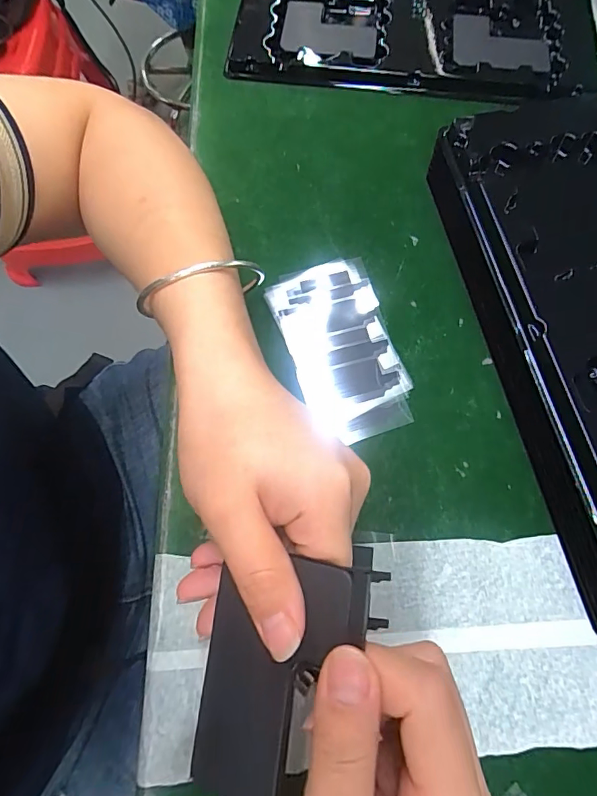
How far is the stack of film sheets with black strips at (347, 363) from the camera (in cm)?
27.4
